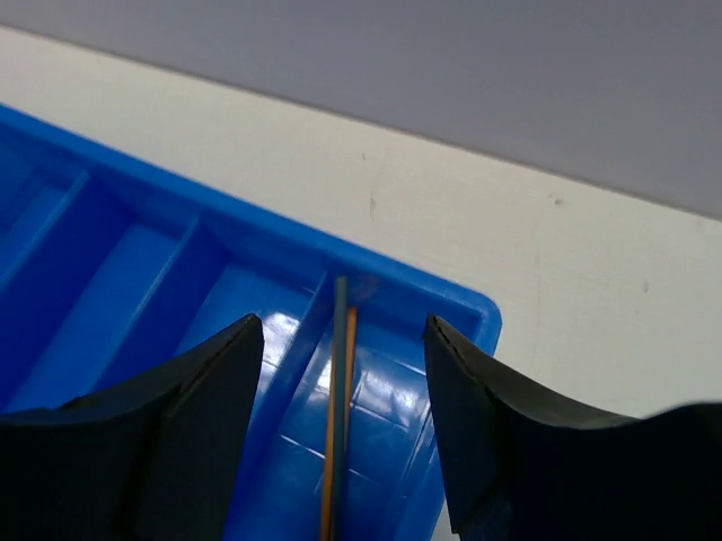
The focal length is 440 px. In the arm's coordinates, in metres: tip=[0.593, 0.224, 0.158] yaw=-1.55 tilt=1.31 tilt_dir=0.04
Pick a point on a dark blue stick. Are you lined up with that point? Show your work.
Dark blue stick: pixel (339, 382)
Spot straight below the gripper: (362, 391)
Error right in the picture: about -0.012 m
Error up in the picture: about 0.002 m
Picture right, in the arm's axes = (cos(yaw), sin(yaw)) = (cos(-1.55), sin(-1.55)) = (0.021, -1.000)
Picture up, in the arm's axes = (-sin(yaw), cos(yaw)) = (1.000, 0.021)
Move = error right * picture right + error up * picture up = -0.012 * (0.021, -1.000) + 0.002 * (1.000, 0.021) = (0.002, 0.012) m
Goal = tip + move = (0.593, 0.224) + (0.002, 0.012) = (0.595, 0.236) m
Length of the move = sqrt(0.002^2 + 0.012^2) = 0.012 m
Lined up (within 0.02 m)? 0.012 < 0.02, so yes
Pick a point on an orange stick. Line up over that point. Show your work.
Orange stick: pixel (328, 473)
Spot straight below the gripper: (362, 391)
Error right in the picture: about -0.017 m
Error up in the picture: about -0.046 m
Picture right, in the arm's axes = (cos(yaw), sin(yaw)) = (cos(-1.55), sin(-1.55)) = (0.021, -1.000)
Picture up, in the arm's axes = (-sin(yaw), cos(yaw)) = (1.000, 0.021)
Move = error right * picture right + error up * picture up = -0.017 * (0.021, -1.000) + (-0.046) * (1.000, 0.021) = (-0.046, 0.016) m
Goal = tip + move = (0.593, 0.224) + (-0.046, 0.016) = (0.547, 0.240) m
Length of the move = sqrt((-0.046)^2 + 0.016^2) = 0.049 m
Lined up before moving (within 0.02 m)? 0.049 >= 0.02, so no
